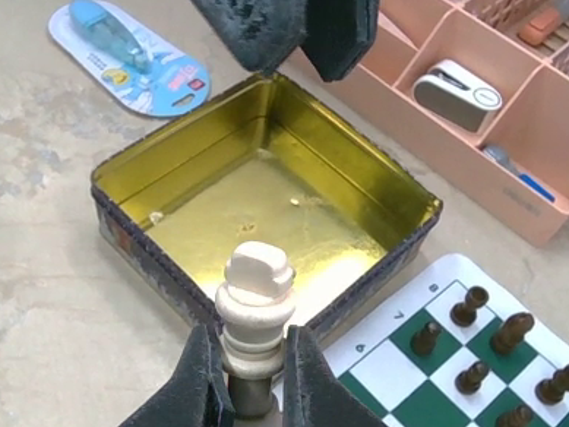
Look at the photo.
> The surface at <421, 40> — depth, in centimetres? Digits only.
53
> The surface at <536, 199> — depth, in centimetres? Digits only.
46
> The surface at <511, 167> — depth, in centimetres? Digits only.
49
> The surface at <552, 337> — depth, in centimetres? Digits only.
43
> The surface at <306, 348> — depth, in centimetres? Digits only.
12
> The surface at <8, 202> — depth, in centimetres? Digits only.
45
> Tell me the distance from the camera to the surface at <309, 130>. [centimetres] Digits only.
49
